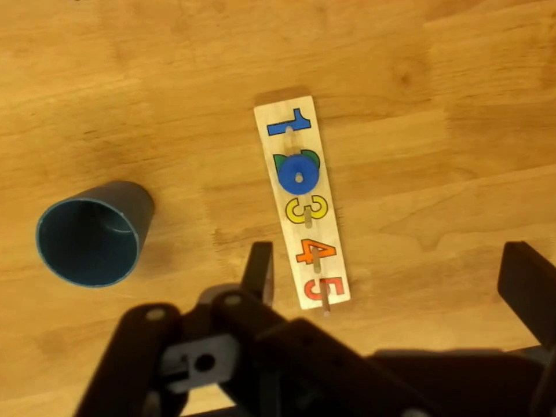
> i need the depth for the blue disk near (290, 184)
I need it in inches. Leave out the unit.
15.1
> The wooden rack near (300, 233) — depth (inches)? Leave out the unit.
16.2
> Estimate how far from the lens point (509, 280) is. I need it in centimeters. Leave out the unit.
14.9
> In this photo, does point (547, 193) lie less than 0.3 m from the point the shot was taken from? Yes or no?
No
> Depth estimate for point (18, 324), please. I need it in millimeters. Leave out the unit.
451
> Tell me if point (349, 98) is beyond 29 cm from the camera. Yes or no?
Yes
